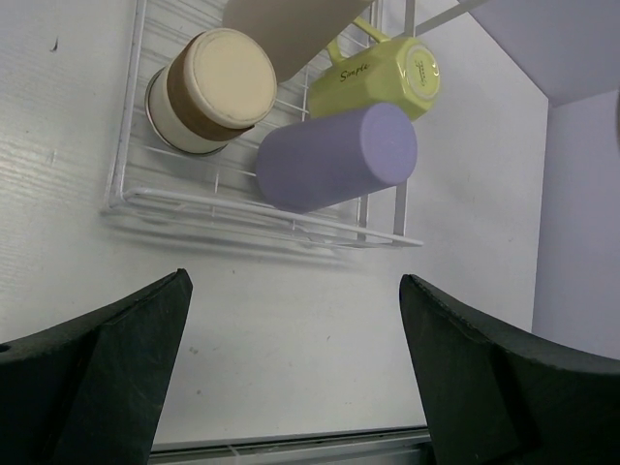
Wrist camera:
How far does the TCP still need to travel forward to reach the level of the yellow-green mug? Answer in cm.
~22.1 centimetres
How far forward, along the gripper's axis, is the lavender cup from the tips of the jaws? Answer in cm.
~13.8 centimetres
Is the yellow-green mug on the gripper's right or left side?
Right
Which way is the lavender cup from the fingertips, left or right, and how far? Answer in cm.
Right: 2.3 centimetres
